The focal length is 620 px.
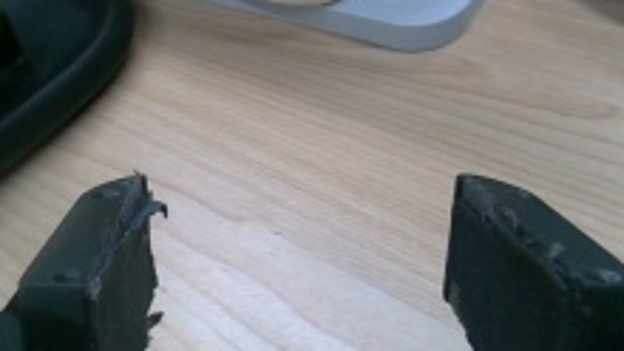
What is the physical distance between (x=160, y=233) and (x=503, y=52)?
0.14 metres

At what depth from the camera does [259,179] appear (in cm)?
21.5

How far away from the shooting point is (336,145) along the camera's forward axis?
0.22m

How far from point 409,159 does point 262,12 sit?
100 mm

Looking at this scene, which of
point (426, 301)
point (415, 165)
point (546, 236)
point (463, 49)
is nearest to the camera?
point (546, 236)

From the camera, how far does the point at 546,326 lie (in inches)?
2.98

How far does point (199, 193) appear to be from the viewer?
215 millimetres

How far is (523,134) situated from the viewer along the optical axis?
8.34 inches

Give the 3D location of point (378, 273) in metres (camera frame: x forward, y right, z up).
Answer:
(0.188, 0.020, -0.030)

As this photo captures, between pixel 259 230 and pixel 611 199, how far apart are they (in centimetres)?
10.7

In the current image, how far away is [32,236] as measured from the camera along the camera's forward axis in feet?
0.70

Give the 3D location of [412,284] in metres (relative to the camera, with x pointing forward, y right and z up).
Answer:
(0.185, 0.029, -0.032)

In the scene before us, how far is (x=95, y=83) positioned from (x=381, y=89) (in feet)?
0.37

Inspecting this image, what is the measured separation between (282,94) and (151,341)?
105 mm

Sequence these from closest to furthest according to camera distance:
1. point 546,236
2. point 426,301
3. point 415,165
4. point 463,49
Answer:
point 546,236 < point 426,301 < point 415,165 < point 463,49

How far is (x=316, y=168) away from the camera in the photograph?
21.5cm

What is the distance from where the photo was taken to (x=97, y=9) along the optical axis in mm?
254

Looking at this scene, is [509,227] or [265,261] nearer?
[509,227]

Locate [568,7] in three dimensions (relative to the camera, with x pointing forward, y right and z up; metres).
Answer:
(0.244, 0.096, 0.064)

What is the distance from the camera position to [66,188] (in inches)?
8.84

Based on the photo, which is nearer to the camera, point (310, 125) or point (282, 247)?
point (282, 247)

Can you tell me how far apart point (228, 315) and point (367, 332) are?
4.2cm
